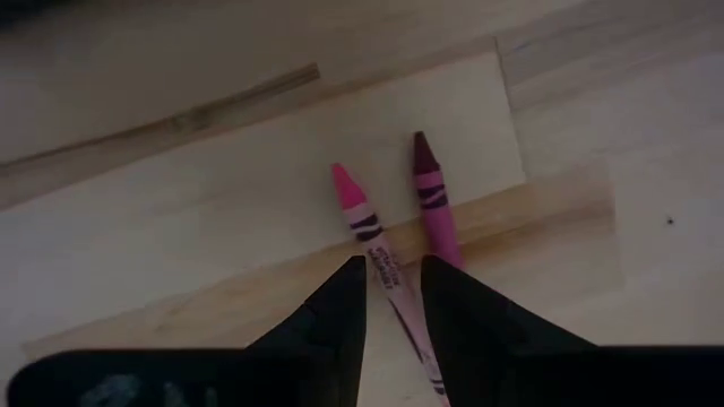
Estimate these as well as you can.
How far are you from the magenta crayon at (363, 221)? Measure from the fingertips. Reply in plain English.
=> Close to 1.8 centimetres.
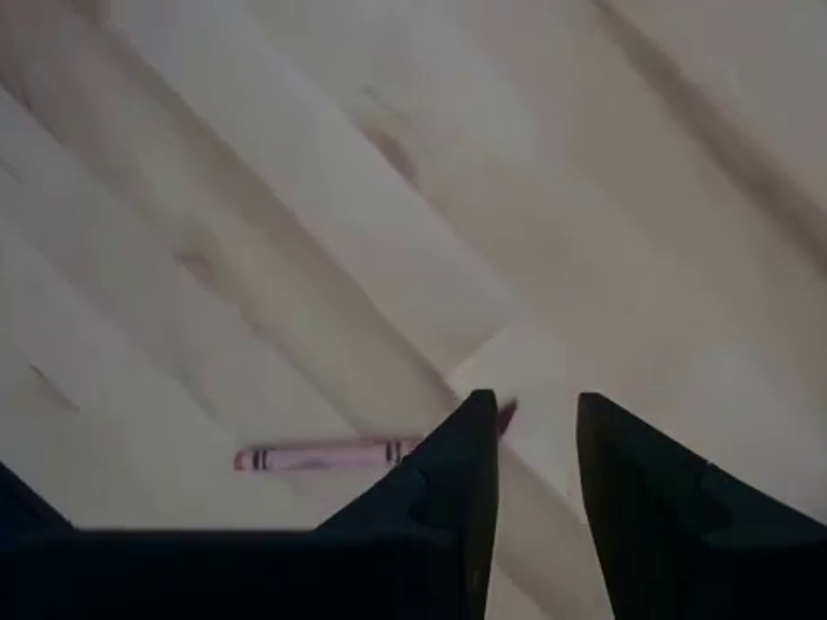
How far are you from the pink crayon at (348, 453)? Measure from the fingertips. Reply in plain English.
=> Close to 15.4 centimetres.
